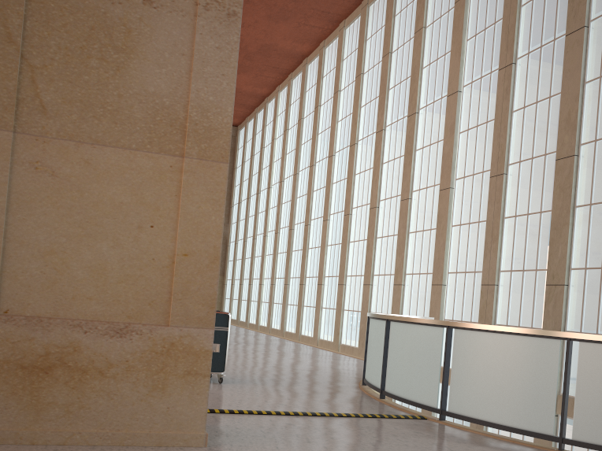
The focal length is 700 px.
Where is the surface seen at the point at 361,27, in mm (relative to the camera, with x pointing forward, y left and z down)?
(36128, -3052, -9936)

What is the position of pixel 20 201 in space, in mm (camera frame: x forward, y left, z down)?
(8081, 3179, -268)

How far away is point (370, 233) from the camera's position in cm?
3165

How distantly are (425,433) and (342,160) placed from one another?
27036mm

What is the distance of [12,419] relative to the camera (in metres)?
7.82

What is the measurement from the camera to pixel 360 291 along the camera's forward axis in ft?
106

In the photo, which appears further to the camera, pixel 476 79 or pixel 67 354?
pixel 476 79

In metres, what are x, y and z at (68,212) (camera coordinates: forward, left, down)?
(8.23, 2.69, -0.14)

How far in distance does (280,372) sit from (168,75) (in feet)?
36.0

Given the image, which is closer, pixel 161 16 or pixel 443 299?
pixel 161 16

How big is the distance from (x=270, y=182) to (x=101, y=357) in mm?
42640

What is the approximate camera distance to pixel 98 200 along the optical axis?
8.34 m

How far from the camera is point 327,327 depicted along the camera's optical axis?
118 feet

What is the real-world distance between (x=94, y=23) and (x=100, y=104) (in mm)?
943

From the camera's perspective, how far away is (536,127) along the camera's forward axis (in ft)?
68.5

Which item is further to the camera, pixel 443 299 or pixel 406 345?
pixel 443 299

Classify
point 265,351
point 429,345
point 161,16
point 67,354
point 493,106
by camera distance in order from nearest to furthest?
1. point 67,354
2. point 161,16
3. point 429,345
4. point 493,106
5. point 265,351

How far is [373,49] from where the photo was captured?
34490 mm

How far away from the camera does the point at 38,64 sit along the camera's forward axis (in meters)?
8.27

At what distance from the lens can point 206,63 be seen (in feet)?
29.0

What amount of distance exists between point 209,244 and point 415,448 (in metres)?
3.98

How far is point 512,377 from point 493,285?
11.2 m

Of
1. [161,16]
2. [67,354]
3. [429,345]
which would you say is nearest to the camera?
[67,354]
